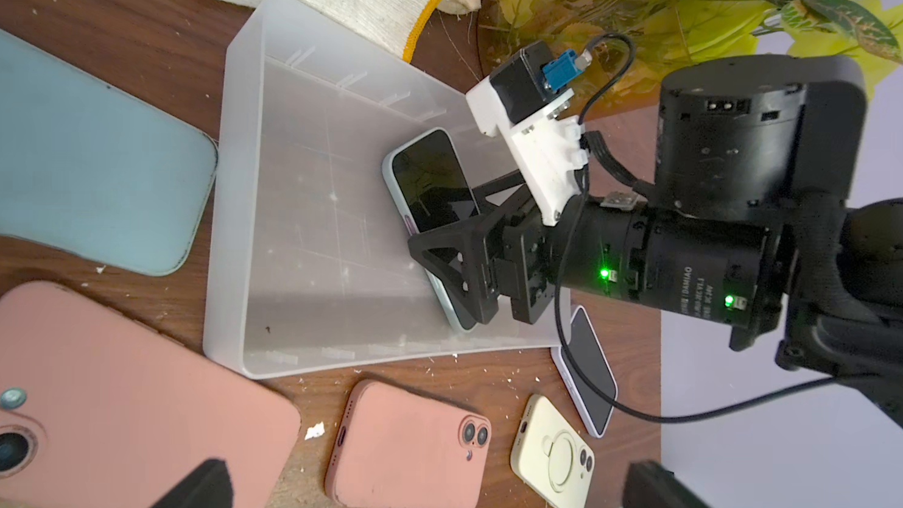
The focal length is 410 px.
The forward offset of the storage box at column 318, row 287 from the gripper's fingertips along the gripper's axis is 16.1 centimeters.
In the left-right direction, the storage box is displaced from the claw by 6.8 centimeters to the left.
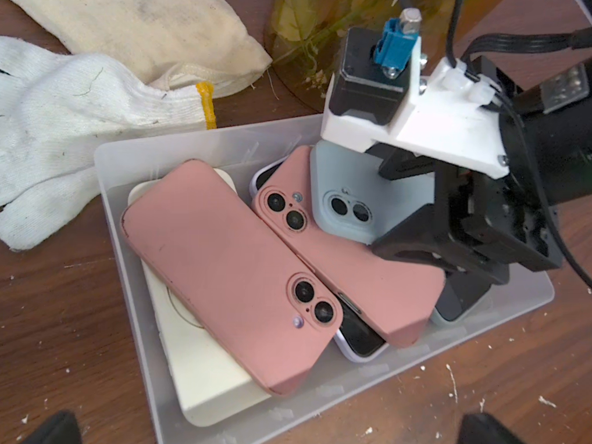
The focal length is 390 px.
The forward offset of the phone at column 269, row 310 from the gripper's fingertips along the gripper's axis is 12.7 centimeters.
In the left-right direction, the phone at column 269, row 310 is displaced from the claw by 0.4 centimeters to the right.
